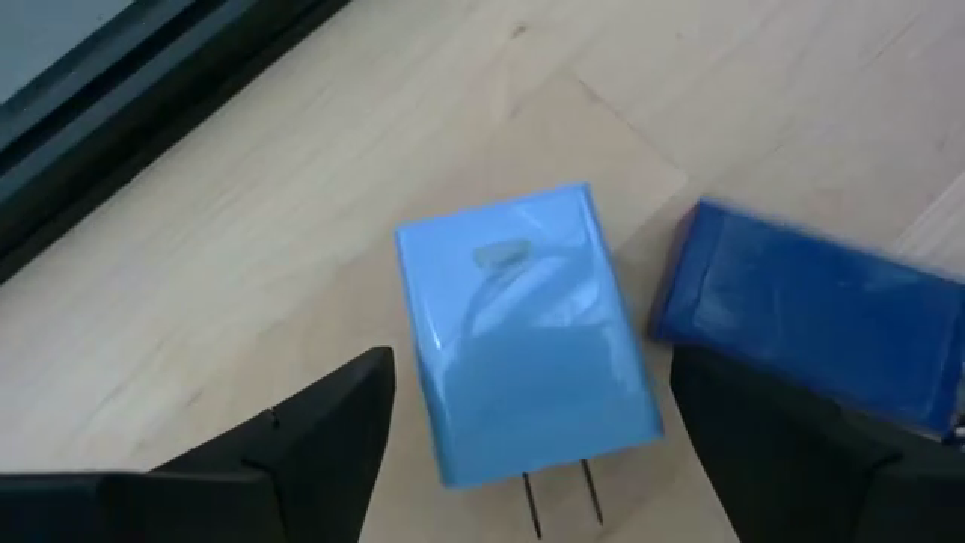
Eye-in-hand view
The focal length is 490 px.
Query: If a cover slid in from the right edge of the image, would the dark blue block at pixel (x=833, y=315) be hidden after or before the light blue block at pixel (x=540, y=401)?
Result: Before
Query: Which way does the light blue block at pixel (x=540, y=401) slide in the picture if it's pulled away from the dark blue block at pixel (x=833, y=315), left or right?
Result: Left
